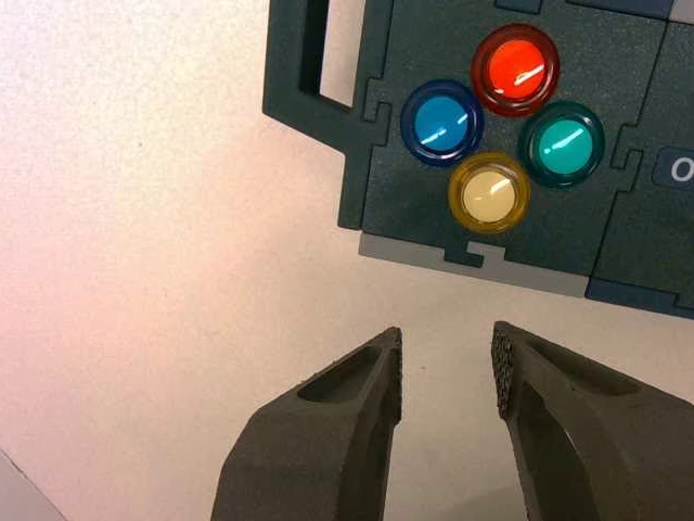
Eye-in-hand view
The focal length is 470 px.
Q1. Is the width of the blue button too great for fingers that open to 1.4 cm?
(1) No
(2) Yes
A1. 2

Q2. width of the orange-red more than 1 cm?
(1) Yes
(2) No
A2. 1

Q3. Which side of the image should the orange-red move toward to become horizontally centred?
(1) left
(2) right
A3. 1

